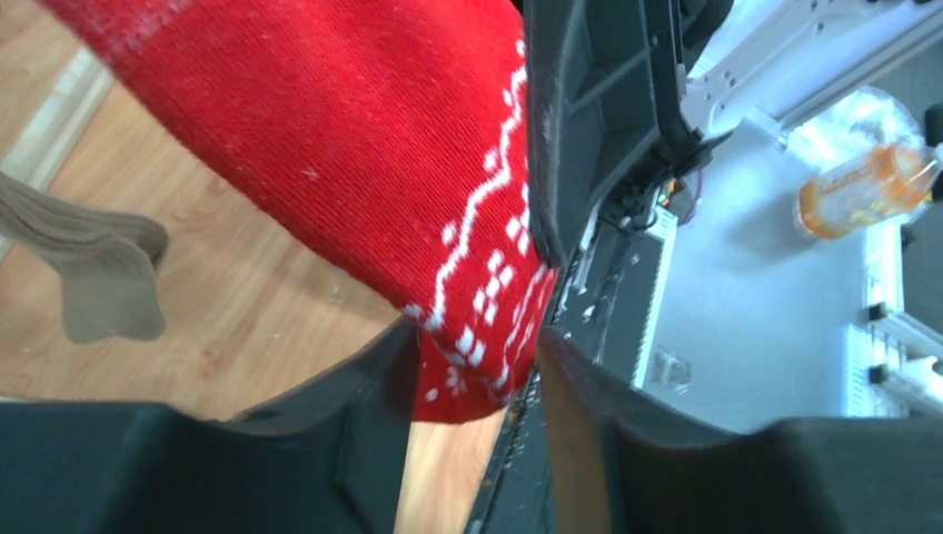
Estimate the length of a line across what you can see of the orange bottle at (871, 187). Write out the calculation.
True span ≈ 9.8 cm
Edges: (860, 156), (883, 219)
Span in pixels = √((883 − 860)² + (219 − 156)²) = 67 px
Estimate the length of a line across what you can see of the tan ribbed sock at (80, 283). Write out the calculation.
True span ≈ 11.7 cm
Edges: (77, 342), (84, 208)
Span in pixels = √((84 − 77)² + (342 − 208)²) = 134 px
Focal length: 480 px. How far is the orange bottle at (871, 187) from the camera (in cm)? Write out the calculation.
Depth = focal length × true span / span in pixels = 480 × 9.8 / 67 = 70.2 cm
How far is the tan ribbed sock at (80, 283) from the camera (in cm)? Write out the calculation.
Depth = focal length × true span / span in pixels = 480 × 11.7 / 134 = 41.9 cm
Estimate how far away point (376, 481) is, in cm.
10.4
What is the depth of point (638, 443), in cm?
6.3
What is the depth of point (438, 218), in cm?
9.2
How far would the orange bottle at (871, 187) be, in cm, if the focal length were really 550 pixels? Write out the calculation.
Depth = focal length × true span / span in pixels = 550 × 9.8 / 67 = 80.4 cm
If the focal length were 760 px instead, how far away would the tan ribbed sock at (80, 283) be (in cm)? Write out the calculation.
Depth = focal length × true span / span in pixels = 760 × 11.7 / 134 = 66.4 cm
